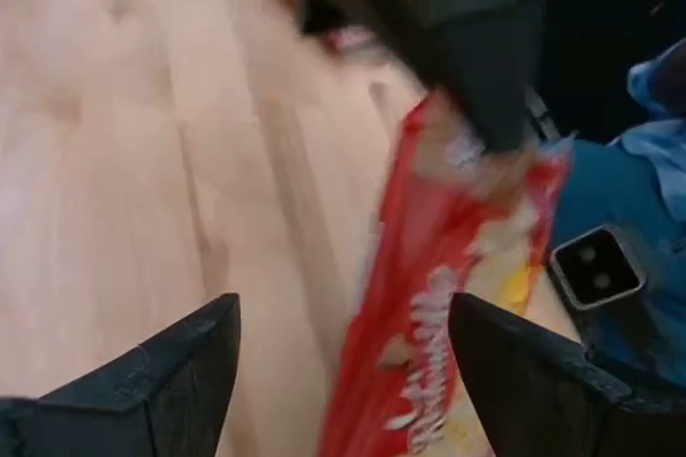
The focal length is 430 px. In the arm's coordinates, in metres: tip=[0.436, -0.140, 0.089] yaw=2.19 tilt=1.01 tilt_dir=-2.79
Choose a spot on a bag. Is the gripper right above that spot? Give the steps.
Bag: pixel (438, 319)
Where the gripper would land: (248, 403)
Offset right in the picture ≈ 0.033 m
Offset up in the picture ≈ 0.006 m
Picture right, in the arm's axes = (cos(yaw), sin(yaw)) = (cos(2.19), sin(2.19)) = (-0.580, 0.814)
Picture up, in the arm's axes = (-sin(yaw), cos(yaw)) = (-0.814, -0.580)
Move = offset right × picture right + offset up × picture up = 0.033 × (-0.580, 0.814) + 0.006 × (-0.814, -0.580) = (-0.024, 0.023) m
Target = tip + move = (0.436, -0.140) + (-0.024, 0.023) = (0.412, -0.117) m
Distance to move = √((-0.024)² + 0.023²) = 0.033 m
Lined up (within 0.02 m)? 0.033 ≥ 0.02, so no
